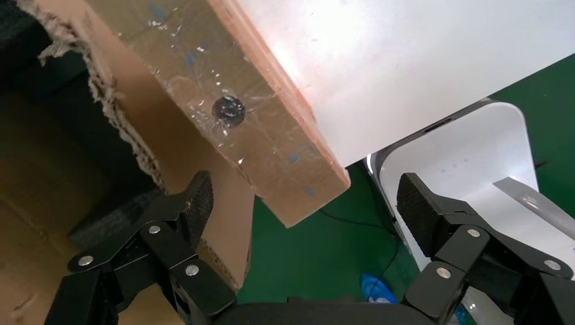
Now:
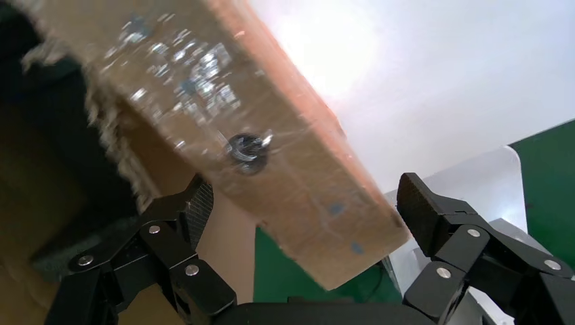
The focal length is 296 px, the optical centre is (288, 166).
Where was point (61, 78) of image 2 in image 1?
[75, 78]
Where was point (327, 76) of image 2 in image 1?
[303, 50]
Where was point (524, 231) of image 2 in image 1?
[534, 189]
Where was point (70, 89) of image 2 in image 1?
[83, 87]
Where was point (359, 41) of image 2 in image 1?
[328, 14]
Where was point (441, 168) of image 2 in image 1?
[424, 127]
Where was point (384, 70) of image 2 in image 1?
[356, 38]
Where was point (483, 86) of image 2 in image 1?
[453, 43]
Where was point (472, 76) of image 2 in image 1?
[442, 35]
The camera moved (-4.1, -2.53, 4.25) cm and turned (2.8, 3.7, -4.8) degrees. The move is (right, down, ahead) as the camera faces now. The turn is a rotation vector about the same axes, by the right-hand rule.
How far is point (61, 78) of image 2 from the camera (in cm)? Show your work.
Match in image 1: (75, 78)
Lens distortion: small
Corrected for the turn = (75, 78) rotated by (-2.8, -3.7, 4.8) degrees = (56, 71)
Parallax in y = 71 − 78 = -7 px, too small to triangulate
Depth by eye ≈ 41.9 cm
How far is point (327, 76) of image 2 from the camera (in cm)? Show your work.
Match in image 1: (303, 50)
Lens distortion: small
Corrected for the turn = (303, 50) rotated by (-2.8, -3.7, 4.8) degrees = (293, 67)
Parallax in x = 293 − 327 = -34 px
Pixels from centre = 293 − 288 = 5 px
Depth = (focal length × move right − pixels from centre × move ahead) ÷ parallax = (296 × (-4.1) − 5 × 4.25) ÷ (-34) = (-1213.6 − 21.25) ÷ (-34) = -1234.85 ÷ (-34) = 36.3 cm
